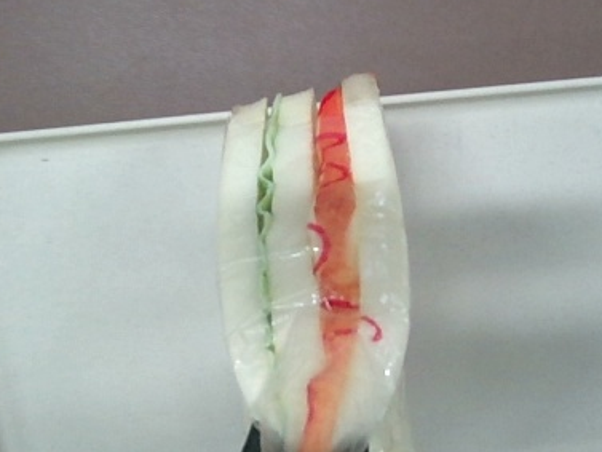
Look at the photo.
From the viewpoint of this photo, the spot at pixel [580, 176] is 26cm away.
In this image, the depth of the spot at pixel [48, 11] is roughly 27cm.
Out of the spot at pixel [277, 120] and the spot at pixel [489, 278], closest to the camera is the spot at pixel [277, 120].
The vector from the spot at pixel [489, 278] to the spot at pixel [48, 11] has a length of 22cm.
